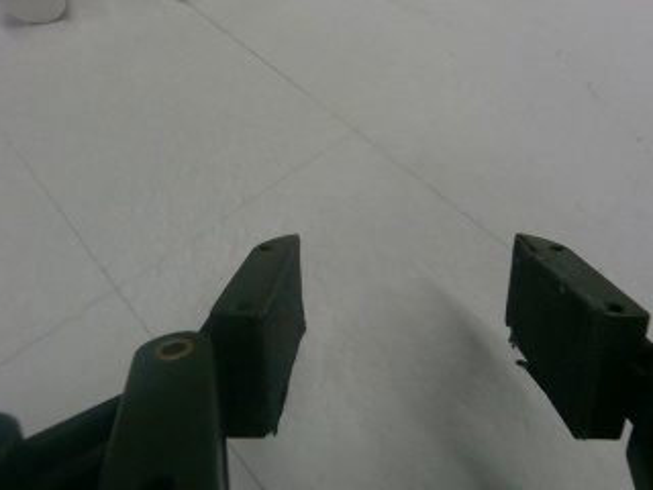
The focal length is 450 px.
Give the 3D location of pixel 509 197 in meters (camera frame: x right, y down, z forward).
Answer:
(0.061, -0.016, 0.142)

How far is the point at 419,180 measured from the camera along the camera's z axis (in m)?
0.147

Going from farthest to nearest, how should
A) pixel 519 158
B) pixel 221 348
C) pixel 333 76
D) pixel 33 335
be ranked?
pixel 333 76
pixel 519 158
pixel 33 335
pixel 221 348

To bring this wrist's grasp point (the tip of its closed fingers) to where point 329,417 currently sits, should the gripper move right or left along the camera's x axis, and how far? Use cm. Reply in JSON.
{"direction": "left", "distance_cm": 1.8}

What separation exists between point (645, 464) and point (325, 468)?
6.7 centimetres

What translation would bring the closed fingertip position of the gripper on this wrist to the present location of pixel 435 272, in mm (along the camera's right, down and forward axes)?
(13, 2, 18)

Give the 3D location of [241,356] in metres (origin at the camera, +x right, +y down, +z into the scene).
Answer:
(-0.013, 0.017, 0.070)

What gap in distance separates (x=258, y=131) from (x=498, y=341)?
0.108 m

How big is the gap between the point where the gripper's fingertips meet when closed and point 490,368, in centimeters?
3.6

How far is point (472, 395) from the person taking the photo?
110 millimetres

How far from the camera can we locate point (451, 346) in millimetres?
117

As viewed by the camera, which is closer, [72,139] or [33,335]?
[33,335]

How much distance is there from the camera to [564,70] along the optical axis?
175 mm

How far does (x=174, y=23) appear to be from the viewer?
0.199m

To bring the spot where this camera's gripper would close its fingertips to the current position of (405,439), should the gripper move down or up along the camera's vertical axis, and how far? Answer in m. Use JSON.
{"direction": "down", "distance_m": 0.041}

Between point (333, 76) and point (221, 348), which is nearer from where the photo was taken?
point (221, 348)

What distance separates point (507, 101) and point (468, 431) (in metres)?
0.124

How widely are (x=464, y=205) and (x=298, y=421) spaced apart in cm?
8.3

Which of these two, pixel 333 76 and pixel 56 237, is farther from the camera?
pixel 333 76

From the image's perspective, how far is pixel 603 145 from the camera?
0.152m

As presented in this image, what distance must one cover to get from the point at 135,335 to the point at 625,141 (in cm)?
17.5

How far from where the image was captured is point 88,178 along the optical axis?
154 millimetres

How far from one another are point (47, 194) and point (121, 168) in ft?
0.077

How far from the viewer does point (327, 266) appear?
0.132 metres

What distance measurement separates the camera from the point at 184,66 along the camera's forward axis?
18.4 cm

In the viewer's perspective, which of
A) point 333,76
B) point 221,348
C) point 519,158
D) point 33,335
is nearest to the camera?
point 221,348

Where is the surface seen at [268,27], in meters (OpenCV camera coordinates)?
(-0.025, -0.095, 0.196)
